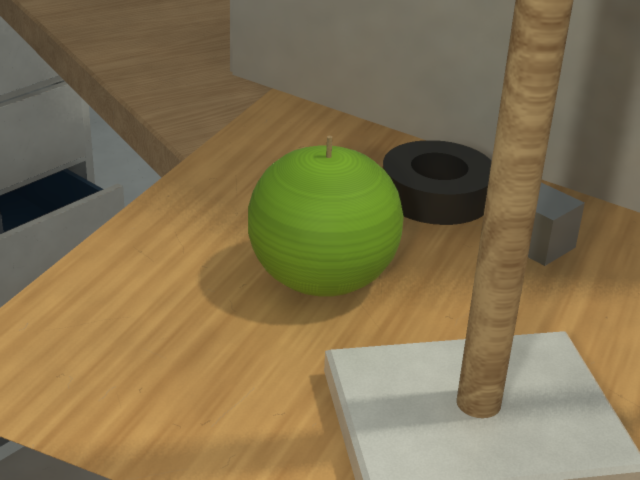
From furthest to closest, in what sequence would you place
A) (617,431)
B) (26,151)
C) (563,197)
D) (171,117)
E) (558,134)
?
(26,151) → (171,117) → (558,134) → (563,197) → (617,431)

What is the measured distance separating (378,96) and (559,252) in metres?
0.174

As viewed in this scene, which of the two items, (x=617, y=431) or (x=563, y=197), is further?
(x=563, y=197)

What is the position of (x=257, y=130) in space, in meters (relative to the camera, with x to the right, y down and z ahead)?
(-0.039, -0.068, 0.654)

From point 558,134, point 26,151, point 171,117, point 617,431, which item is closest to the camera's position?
point 617,431

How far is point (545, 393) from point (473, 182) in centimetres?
16.9

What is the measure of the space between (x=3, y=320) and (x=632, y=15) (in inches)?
13.66

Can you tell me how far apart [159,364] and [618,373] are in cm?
20.2

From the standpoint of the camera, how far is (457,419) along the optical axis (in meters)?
0.415

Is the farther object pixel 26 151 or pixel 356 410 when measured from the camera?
pixel 26 151

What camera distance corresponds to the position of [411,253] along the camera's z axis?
54.3cm

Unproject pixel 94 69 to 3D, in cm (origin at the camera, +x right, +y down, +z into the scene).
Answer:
(-15.5, -11.7, 72.3)

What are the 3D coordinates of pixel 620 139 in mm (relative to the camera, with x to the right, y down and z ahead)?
(164, -55, 577)

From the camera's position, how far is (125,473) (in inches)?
15.85

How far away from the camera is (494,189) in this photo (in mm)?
365

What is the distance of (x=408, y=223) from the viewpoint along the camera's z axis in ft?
1.863

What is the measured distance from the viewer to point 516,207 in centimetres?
36.4

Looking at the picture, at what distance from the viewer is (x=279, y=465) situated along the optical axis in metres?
0.410

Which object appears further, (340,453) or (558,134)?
(558,134)

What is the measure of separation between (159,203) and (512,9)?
0.726 ft

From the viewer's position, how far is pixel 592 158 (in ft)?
1.941

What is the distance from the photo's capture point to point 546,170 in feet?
2.009

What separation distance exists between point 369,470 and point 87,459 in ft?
0.361
